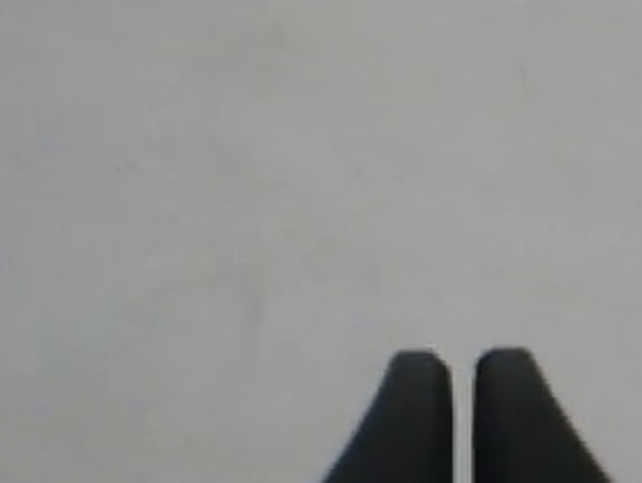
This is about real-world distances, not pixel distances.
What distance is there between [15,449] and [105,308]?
0.129 feet

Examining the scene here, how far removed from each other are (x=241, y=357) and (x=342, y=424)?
0.03m

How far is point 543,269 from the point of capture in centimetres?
30.4

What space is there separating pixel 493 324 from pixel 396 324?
1.04 inches

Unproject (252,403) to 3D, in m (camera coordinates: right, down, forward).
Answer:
(-0.017, 0.041, 0.300)

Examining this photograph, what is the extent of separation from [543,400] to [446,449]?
0.038ft

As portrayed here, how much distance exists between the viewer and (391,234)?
297 millimetres

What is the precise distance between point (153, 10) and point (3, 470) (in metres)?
0.12

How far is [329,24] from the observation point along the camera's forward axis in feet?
0.94

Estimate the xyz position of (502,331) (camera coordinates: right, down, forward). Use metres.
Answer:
(0.049, 0.024, 0.306)

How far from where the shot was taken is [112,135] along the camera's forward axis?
11.18 inches

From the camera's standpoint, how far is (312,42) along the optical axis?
0.29 meters

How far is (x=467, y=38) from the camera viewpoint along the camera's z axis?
0.953 ft

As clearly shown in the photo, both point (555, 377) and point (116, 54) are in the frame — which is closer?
point (116, 54)

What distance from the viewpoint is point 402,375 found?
111 mm

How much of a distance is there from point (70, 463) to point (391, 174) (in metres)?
0.10

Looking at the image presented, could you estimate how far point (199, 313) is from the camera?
294 mm

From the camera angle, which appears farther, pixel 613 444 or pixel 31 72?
pixel 613 444

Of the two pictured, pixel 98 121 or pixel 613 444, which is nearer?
pixel 98 121

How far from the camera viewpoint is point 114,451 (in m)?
0.30

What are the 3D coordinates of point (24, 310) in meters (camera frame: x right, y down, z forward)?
(-0.070, 0.016, 0.289)
